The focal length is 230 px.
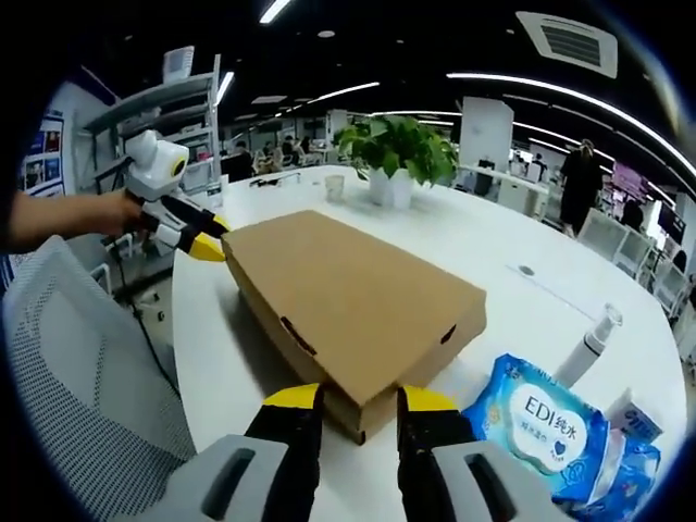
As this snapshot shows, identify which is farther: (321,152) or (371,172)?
(321,152)

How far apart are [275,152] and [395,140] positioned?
6.068 m

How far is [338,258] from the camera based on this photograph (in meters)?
0.213

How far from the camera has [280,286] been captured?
0.570 feet

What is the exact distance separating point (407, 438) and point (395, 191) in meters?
0.676

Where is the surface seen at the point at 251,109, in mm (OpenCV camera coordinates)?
(-2896, -4624, 4466)

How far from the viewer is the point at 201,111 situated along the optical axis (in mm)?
2010

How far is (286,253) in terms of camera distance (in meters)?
0.221

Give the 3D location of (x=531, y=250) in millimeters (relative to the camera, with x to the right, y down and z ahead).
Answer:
(463, -78, 488)

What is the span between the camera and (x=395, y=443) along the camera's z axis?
158 mm

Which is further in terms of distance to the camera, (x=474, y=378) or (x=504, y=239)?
(x=504, y=239)

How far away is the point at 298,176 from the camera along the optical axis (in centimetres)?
102.8

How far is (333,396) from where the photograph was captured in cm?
11.4

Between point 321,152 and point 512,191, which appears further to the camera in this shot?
point 321,152

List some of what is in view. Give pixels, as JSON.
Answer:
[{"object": "white pump bottle", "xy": [587, 348]}, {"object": "grey mesh chair", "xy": [76, 381]}]

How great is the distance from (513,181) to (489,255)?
279.2 cm

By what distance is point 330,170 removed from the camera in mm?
1470

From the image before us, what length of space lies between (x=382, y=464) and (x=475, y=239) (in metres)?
0.524
